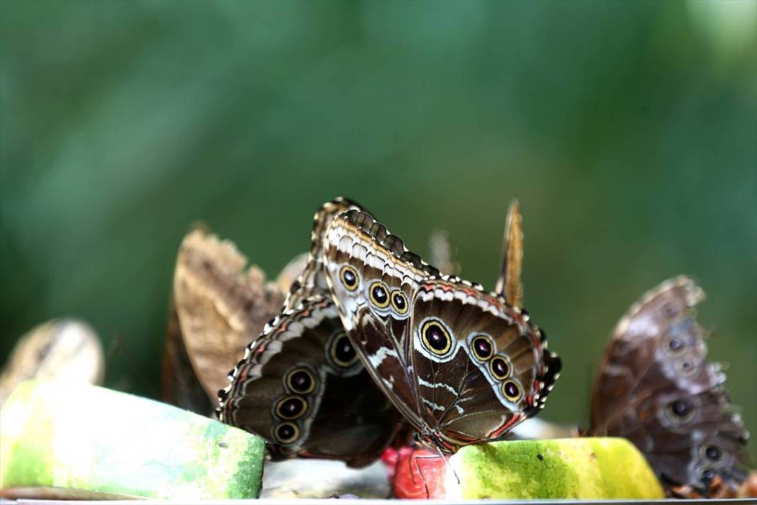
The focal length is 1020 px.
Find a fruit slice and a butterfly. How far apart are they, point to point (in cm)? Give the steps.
Fruit slice: at (531, 472), depth ≈ 28.3 cm
Butterfly: at (310, 375), depth ≈ 31.4 cm
Gap in the image plane ≈ 6.7 cm
Depth gap = 31.4 − 28.3 = 3.1 cm
Straight-line distance = √(gap in the image plane² + depth gap²) = √(6.7² + 3.1²) = 7.4 cm
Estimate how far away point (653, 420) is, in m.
0.376
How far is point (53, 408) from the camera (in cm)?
27.8
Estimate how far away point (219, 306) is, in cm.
36.5
